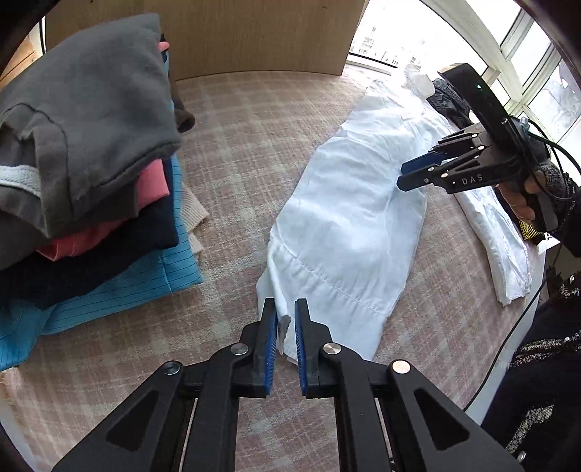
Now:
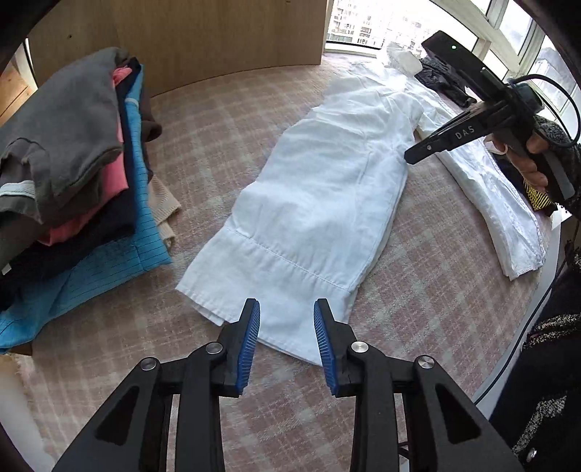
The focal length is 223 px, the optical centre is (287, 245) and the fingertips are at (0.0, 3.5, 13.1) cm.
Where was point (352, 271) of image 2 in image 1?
[388, 298]
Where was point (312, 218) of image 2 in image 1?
[352, 242]
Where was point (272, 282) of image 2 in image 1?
[315, 305]
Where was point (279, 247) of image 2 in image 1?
[323, 270]
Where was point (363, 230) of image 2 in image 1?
[396, 259]
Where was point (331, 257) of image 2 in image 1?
[371, 283]
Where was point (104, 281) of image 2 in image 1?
[117, 301]
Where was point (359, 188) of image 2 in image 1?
[388, 216]
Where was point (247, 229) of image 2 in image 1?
[293, 248]
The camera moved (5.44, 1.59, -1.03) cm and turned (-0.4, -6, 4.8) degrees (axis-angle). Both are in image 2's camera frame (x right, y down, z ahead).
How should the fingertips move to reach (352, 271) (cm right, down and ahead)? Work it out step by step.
In image 1: (388, 298)
Lens distortion: too large to triangulate
Depth by eye ≈ 18.0 cm
Right of the camera ≈ 5.4 cm
Down from the camera ≈ 2.2 cm
Offset = (right, down, depth) − fingertips = (5.4, 2.2, 18.0) − (0.0, 3.5, 13.1) = (5.4, -1.3, 4.9) cm
Between the fingers? no
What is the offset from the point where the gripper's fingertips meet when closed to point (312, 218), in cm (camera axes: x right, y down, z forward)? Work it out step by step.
In image 1: (352, 242)
Lens distortion: small
Without the rotation = (352, 242) rotated by (0.4, 6, -4.8) degrees = (378, 234)
Disparity in x = 378 − 312 = 66 px
Pixels from centre = 378 − 287 = 91 px
Depth = (focal length × move right − pixels from centre × move ahead) / disparity = (223 × 5.44 − 91 × (-1.03)) / 66 = (1213.12 − (-93.73)) / 66 = 1306.85 / 66 = 19.8 cm
Right of the camera = (x − centre x) × depth / focal length = (312 − 287) × 19.8 / 223 = 2.2 cm
Down from the camera = (y − centre y) × depth / focal length = (218 − 245) × 19.8 / 223 = -2.4 cm
Offset = (right, down, depth) − fingertips = (2.2, -2.4, 19.8) − (0.0, 3.5, 13.1) = (2.2, -5.9, 6.7) cm
Between the fingers? no
